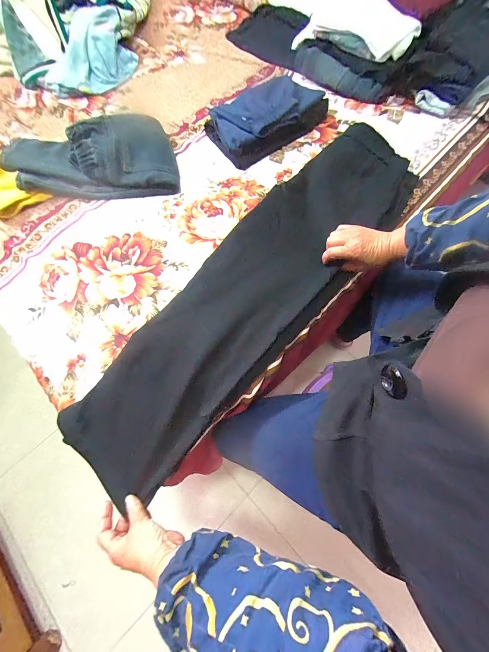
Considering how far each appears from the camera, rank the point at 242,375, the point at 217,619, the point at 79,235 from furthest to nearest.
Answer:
the point at 79,235
the point at 242,375
the point at 217,619

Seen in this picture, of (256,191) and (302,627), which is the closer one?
(302,627)

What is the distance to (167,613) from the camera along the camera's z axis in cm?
26.0

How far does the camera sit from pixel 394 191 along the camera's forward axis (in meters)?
0.545

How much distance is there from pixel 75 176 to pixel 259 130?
43.1 centimetres

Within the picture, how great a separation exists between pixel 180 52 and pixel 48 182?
1.970 feet

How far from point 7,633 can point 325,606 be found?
90.7 centimetres

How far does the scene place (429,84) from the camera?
0.602 m

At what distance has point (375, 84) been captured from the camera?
2.112 feet

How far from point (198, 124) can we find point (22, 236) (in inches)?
19.71

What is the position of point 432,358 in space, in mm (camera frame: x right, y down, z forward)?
(165, 28, 220)

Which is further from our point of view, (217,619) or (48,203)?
(48,203)

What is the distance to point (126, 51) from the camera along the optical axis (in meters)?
0.723

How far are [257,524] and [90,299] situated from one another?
76.1 cm

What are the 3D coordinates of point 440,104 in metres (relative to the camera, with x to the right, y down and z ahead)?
(0.482, -0.545, 0.617)

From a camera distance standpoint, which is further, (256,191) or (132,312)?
(256,191)

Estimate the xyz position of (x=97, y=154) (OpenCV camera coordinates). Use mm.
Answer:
(-320, -372, 545)

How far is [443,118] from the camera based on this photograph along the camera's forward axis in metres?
0.626

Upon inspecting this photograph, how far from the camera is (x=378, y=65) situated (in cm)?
62.1

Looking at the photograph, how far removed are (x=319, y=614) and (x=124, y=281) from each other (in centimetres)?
52.4

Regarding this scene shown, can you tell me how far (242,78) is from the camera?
0.746m

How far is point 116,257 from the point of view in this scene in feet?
1.679

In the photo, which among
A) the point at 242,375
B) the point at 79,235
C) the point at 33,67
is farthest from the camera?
the point at 33,67
